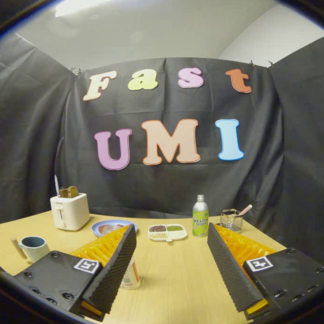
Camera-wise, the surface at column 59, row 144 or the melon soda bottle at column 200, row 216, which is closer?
melon soda bottle at column 200, row 216
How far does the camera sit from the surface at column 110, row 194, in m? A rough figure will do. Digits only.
1.02
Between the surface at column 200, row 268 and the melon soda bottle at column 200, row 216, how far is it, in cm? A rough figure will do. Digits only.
23
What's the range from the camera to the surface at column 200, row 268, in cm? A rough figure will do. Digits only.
32
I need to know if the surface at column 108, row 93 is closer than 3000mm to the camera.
yes
